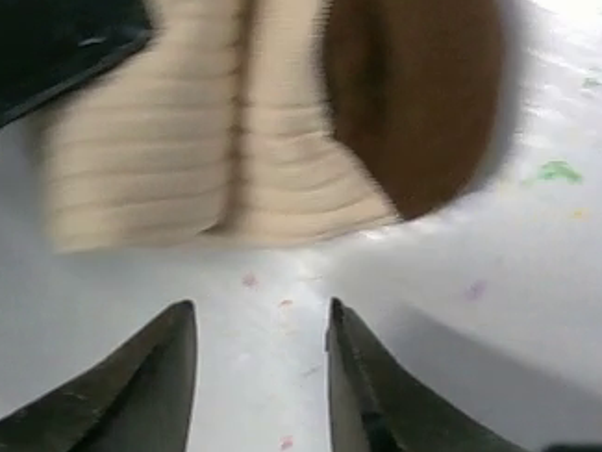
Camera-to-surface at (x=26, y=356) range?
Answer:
about 9.2 inches
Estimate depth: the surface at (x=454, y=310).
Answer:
about 6.3 inches
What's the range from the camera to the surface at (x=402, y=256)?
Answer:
about 6.5 inches
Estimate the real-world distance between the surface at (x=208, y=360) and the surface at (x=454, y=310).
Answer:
about 2.8 inches
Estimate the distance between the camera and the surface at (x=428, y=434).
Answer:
about 3.3 inches
